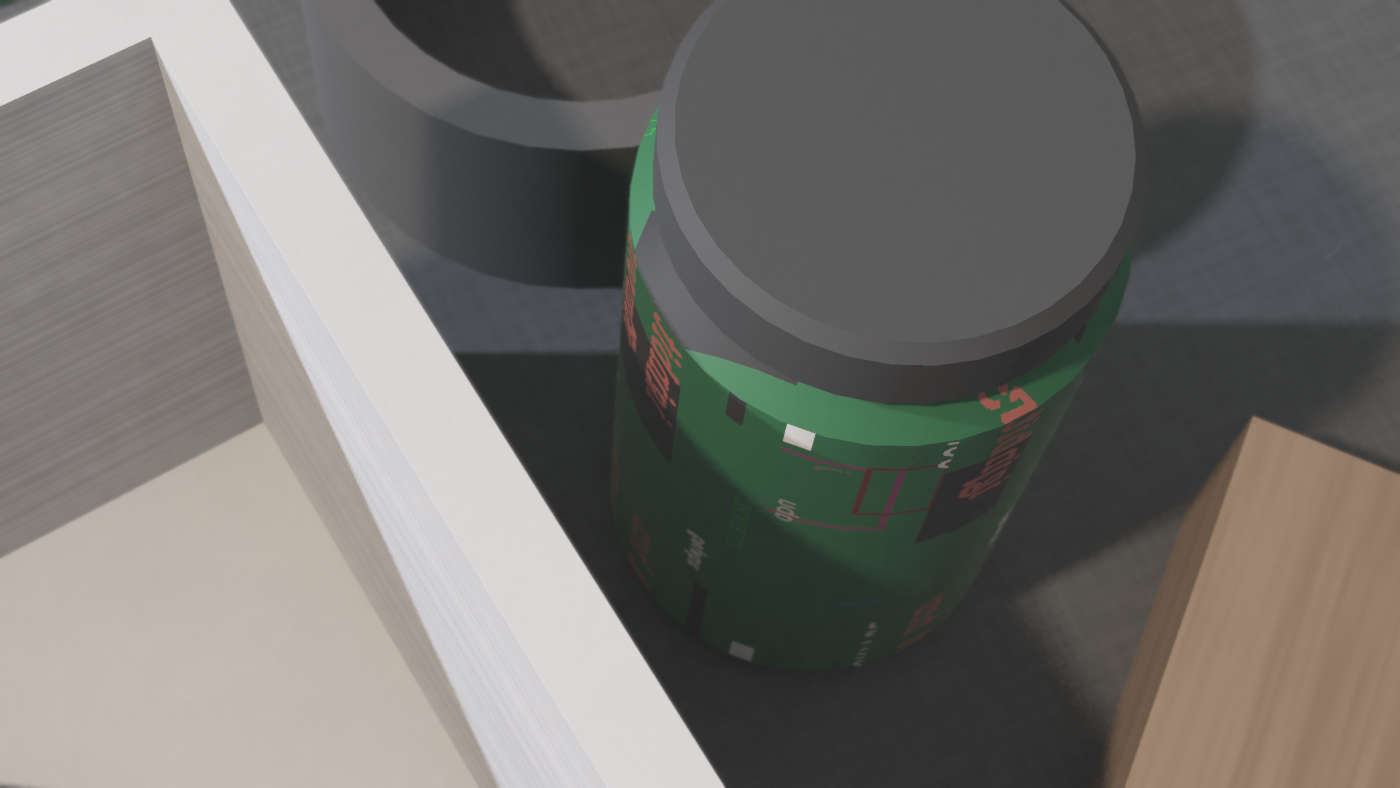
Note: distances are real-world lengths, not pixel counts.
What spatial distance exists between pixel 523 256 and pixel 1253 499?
0.418ft

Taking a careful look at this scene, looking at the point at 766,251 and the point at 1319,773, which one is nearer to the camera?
the point at 766,251

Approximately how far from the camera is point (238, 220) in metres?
0.276

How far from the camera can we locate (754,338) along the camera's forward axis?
264 mm

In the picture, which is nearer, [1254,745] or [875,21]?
[875,21]

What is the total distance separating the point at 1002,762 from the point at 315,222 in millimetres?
160

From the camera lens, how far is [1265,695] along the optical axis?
1.076ft

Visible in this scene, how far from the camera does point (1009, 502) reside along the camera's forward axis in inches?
12.52

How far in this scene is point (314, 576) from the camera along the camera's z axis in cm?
36.3

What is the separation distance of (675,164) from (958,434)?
48mm

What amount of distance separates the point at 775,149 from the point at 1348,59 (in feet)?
0.637

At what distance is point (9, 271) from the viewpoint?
29.1 cm

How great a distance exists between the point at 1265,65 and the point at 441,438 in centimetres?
22.7

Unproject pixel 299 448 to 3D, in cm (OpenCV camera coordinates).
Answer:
(-6.1, 0.8, 34.3)

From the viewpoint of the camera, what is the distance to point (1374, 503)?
1.121ft

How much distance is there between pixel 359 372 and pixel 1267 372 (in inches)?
7.78

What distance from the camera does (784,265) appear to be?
259 mm

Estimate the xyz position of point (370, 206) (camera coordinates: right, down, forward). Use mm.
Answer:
(-58, -33, 394)

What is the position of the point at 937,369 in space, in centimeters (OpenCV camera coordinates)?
(2.7, -0.3, 25.8)

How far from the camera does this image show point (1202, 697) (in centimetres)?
32.7

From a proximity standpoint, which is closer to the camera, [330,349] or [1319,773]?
[330,349]
